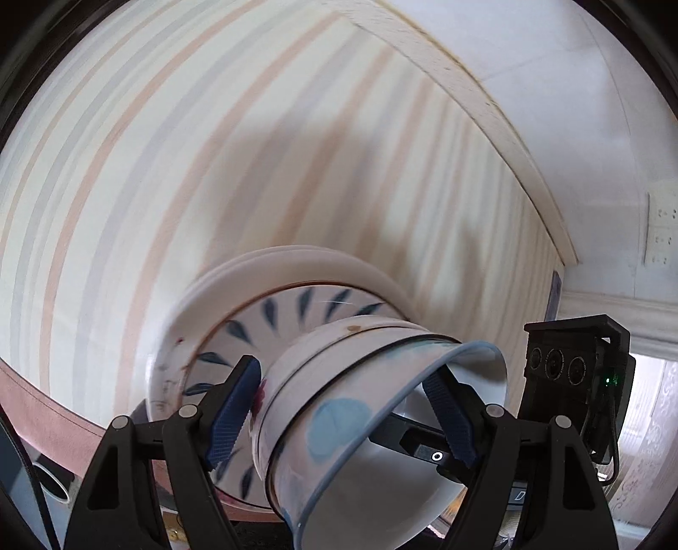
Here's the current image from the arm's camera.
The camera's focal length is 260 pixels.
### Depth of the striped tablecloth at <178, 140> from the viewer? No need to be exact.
128 mm

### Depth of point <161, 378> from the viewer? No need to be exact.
108 mm

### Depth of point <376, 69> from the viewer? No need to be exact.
191 mm

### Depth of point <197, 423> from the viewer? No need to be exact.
65 mm

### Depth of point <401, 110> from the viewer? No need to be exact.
208 mm

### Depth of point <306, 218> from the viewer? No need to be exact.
176 mm

